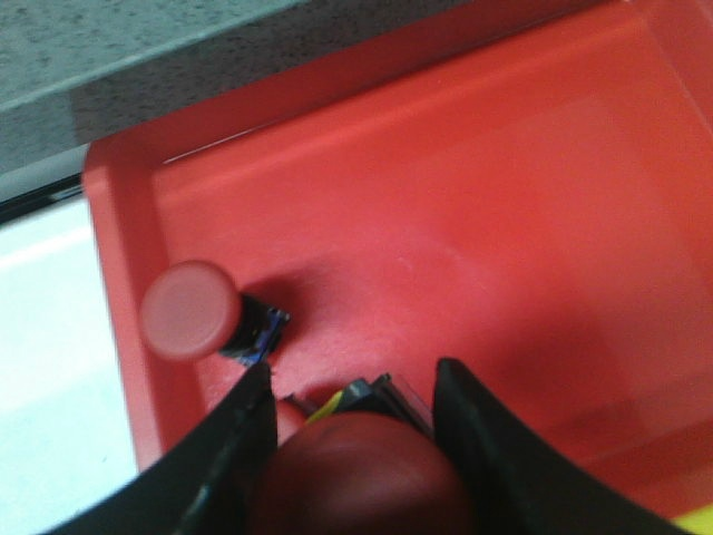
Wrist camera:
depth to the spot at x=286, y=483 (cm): 8.9
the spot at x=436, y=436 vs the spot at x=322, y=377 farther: spot at x=322, y=377
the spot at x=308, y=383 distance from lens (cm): 26.7
